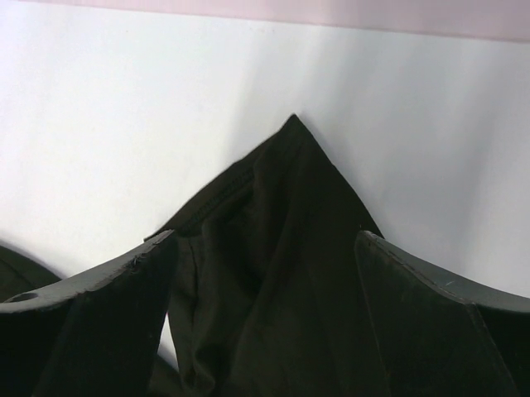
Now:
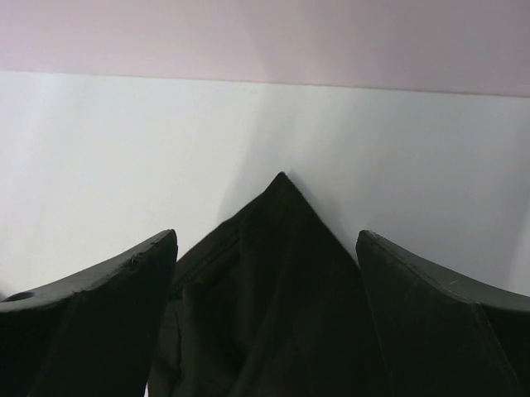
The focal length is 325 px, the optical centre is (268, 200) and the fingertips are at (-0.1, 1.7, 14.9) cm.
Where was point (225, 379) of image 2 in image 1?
[244, 299]
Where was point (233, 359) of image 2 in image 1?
[249, 283]
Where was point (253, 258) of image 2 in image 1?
[268, 195]
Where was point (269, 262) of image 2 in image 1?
[283, 199]
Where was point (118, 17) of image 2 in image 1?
out of view
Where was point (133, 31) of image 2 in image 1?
out of view
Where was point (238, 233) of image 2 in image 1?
[252, 172]
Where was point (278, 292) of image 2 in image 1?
[291, 225]
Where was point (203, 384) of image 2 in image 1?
[224, 302]
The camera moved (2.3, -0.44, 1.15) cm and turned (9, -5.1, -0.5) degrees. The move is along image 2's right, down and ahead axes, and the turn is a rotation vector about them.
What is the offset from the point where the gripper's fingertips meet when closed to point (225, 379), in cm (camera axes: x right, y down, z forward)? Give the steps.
In image 1: (244, 299)
Lens distortion: small
Corrected for the turn = (244, 299) rotated by (-9, 5.1, 0.5) degrees = (271, 358)
Shift in x = 271 - 225 = 46 px
Pixels from centre = 271 - 268 = 3 px
Depth = (focal length * move right - pixels from centre * move ahead) / shift = (325 * 2.3 - 3 * 1.15) / 46 = (747.5 - 3.45) / 46 = 744.05 / 46 = 16.2 cm
Right of the camera = (x - centre x) * depth / focal length = (225 - 268) * 16.2 / 325 = -2.1 cm
Down from the camera = (y - centre y) * depth / focal length = (379 - 200) * 16.2 / 325 = 8.9 cm
Offset = (right, down, depth) - fingertips = (-2.1, 8.9, 16.2) - (-0.1, 1.7, 14.9) = (-2.0, 7.2, 1.3) cm
Would the fingertips close on that exact spot? no
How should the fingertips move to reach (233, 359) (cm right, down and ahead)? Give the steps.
In image 1: (249, 283)
Lens distortion: small
Corrected for the turn = (249, 283) rotated by (-9, 5.1, 0.5) degrees = (277, 340)
Shift in x = 277 - 233 = 44 px
Pixels from centre = 277 - 268 = 9 px
Depth = (focal length * move right - pixels from centre * move ahead) / shift = (325 * 2.3 - 9 * 1.15) / 44 = (747.5 - 10.35) / 44 = 737.15 / 44 = 16.8 cm
Right of the camera = (x - centre x) * depth / focal length = (233 - 268) * 16.8 / 325 = -1.8 cm
Down from the camera = (y - centre y) * depth / focal length = (359 - 200) * 16.8 / 325 = 8.2 cm
Offset = (right, down, depth) - fingertips = (-1.8, 8.2, 16.8) - (-0.1, 1.7, 14.9) = (-1.7, 6.5, 1.9) cm
Would the fingertips close on that exact spot? no
